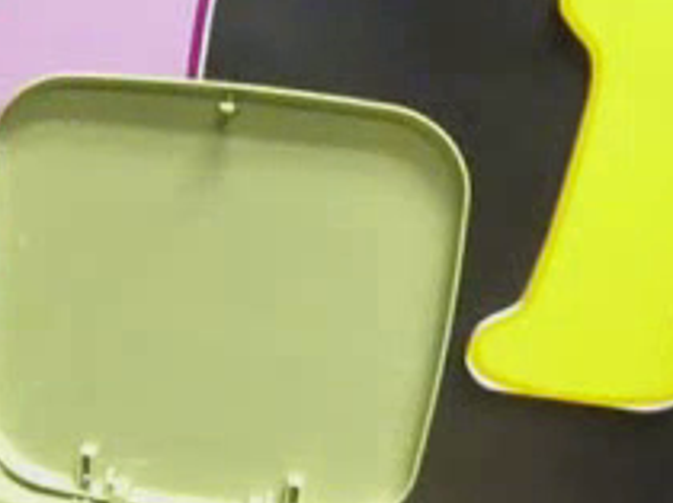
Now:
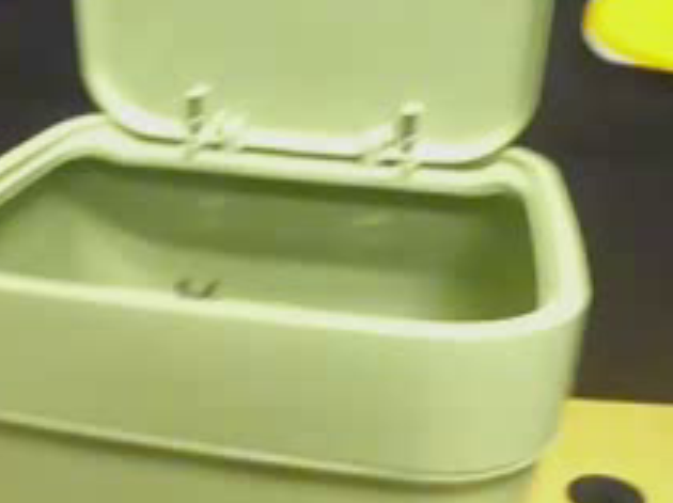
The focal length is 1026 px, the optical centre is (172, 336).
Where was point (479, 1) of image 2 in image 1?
[367, 376]
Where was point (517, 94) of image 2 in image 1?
[398, 468]
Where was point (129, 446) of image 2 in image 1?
out of view
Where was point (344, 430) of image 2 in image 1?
out of view
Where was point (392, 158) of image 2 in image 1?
out of view
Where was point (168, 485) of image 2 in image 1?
out of view
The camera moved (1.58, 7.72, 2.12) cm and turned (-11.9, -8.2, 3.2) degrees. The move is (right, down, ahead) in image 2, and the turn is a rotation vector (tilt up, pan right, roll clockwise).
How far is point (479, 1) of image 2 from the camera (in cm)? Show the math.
Same point in image 1: (367, 376)
Lens distortion: too large to triangulate
Depth by eye ≈ 36.9 cm
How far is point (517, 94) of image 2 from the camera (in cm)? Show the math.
Same point in image 1: (398, 468)
Lens distortion: too large to triangulate
Depth by eye ≈ 38.4 cm
